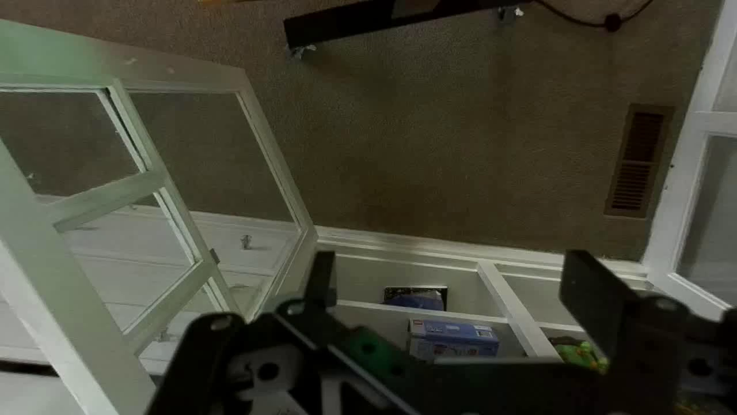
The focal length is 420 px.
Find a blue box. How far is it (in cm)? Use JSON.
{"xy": [444, 339], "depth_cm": 91.7}
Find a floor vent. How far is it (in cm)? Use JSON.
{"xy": [648, 117], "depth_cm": 121.4}
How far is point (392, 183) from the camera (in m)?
1.280
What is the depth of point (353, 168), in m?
1.265
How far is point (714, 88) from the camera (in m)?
1.128
